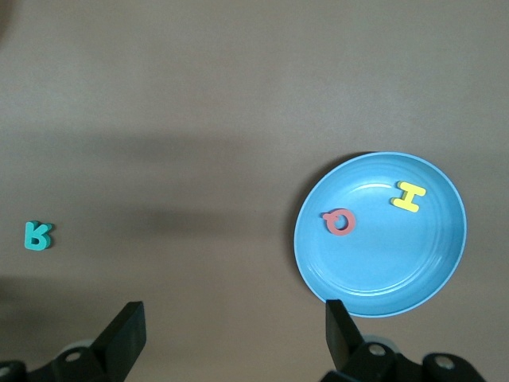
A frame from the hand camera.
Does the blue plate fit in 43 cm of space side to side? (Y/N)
Y
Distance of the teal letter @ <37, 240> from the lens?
36.9 cm
